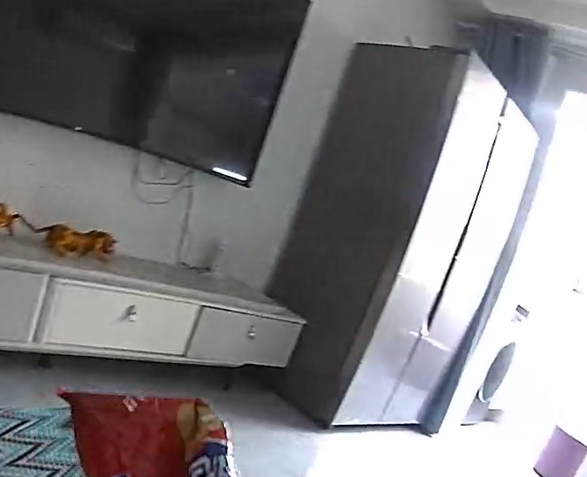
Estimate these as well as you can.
If I drew a straight line from the point at (x=88, y=87) to the point at (x=39, y=388), how long would it be?
[A] 49 cm [B] 24 cm [C] 102 cm
C

Roughly how much farther back than the point at (x=88, y=87) is the point at (x=206, y=43)?
[A] 26 cm [B] 37 cm
A

Estimate the camera's range to the point at (x=299, y=370).
[A] 236 cm [B] 114 cm [C] 27 cm [D] 55 cm
A

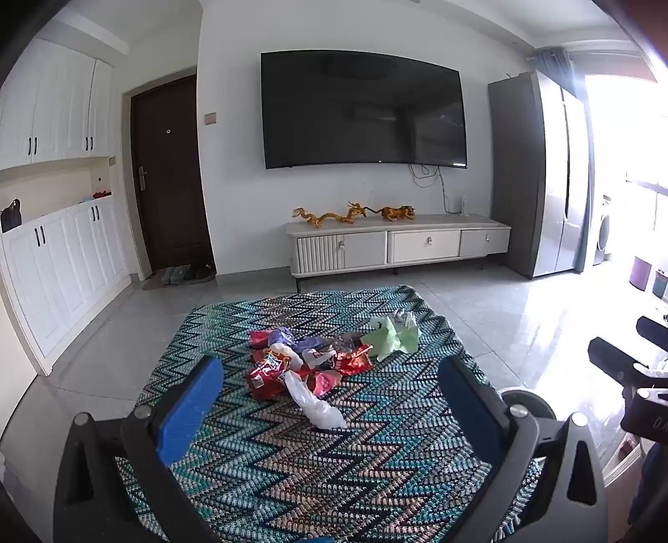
If I drew a straight line from the point at (x=397, y=194) to the point at (x=283, y=457), how long would it be?
[A] 393 cm [B] 190 cm [C] 92 cm [D] 44 cm
B

Roughly how much farther back than the point at (x=283, y=457) is the point at (x=349, y=242)?
[A] 250 cm [B] 459 cm [C] 136 cm
C

Estimate the camera's range to the point at (x=500, y=341).
[A] 25 cm [B] 108 cm [C] 41 cm [D] 67 cm
B

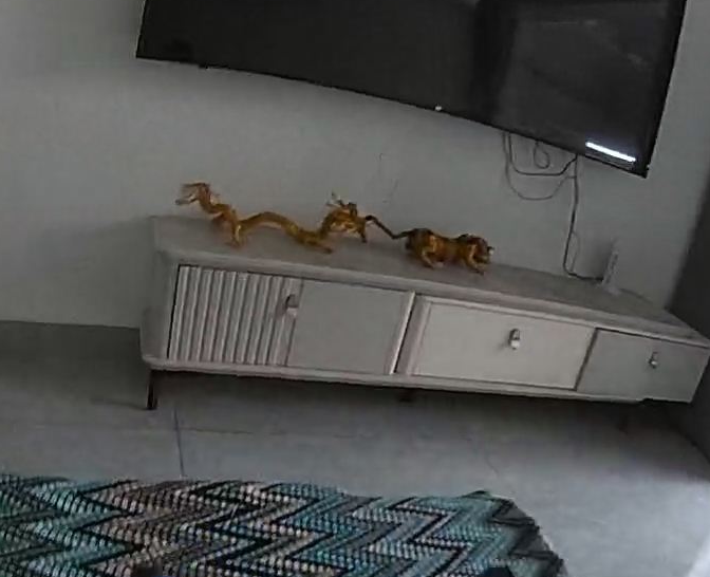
If I drew a straight line from the point at (x=584, y=100) to the point at (x=487, y=276), how long would it be?
[A] 108 cm [B] 64 cm
B

Estimate the camera's range to the point at (x=645, y=239).
[A] 218 cm [B] 155 cm [C] 308 cm
A

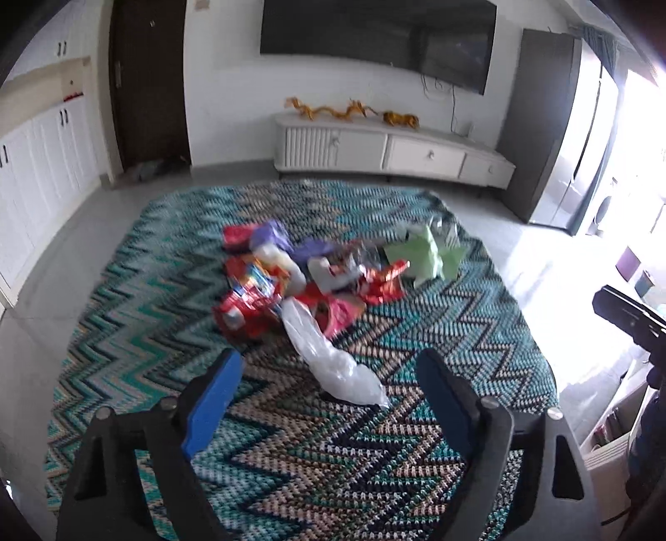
If I drew a straight line from the point at (x=219, y=90) to the point at (x=420, y=370), how long would it be?
[A] 94 cm [B] 51 cm [C] 173 cm [D] 28 cm
C

Estimate the camera's range to the point at (x=458, y=103).
[A] 140 cm [B] 72 cm
A

